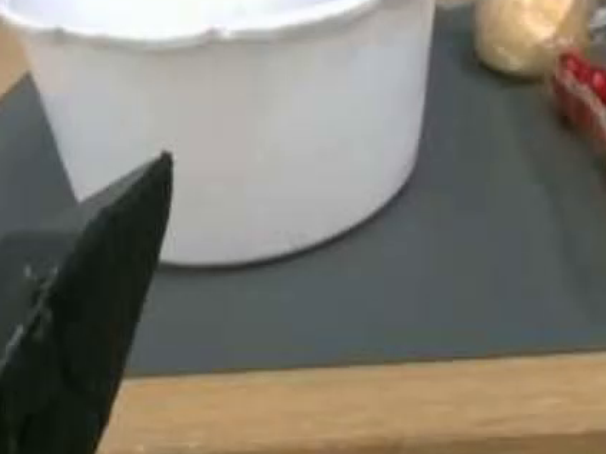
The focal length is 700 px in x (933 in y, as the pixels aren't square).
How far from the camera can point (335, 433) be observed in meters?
0.254

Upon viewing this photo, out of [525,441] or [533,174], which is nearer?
[525,441]

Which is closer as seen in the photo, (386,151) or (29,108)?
(386,151)

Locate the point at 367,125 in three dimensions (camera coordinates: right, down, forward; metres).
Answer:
(0.031, -0.035, 0.320)

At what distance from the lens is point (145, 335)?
12.09 inches

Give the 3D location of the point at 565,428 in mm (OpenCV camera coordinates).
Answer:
(93, 54, 239)

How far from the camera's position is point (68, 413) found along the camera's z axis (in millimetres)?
97

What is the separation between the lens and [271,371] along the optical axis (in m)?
0.282

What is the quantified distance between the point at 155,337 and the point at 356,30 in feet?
0.425

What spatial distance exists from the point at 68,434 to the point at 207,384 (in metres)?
0.187

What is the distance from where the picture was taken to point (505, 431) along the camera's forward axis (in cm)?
24.3

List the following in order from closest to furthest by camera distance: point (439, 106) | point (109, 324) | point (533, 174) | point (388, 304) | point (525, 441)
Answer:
point (109, 324) → point (525, 441) → point (388, 304) → point (533, 174) → point (439, 106)

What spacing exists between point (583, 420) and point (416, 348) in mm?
69

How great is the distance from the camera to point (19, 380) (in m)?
0.086

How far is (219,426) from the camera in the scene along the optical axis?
265mm

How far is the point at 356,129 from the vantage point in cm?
31.6

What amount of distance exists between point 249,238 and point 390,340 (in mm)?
78

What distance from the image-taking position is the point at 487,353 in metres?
0.270

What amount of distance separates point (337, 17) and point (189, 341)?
119 millimetres

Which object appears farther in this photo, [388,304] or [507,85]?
[507,85]

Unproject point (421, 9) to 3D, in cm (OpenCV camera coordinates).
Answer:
(5.7, -7.7, 32.2)

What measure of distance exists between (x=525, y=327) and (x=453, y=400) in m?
0.044

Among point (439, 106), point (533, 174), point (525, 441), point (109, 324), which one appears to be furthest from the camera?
point (439, 106)
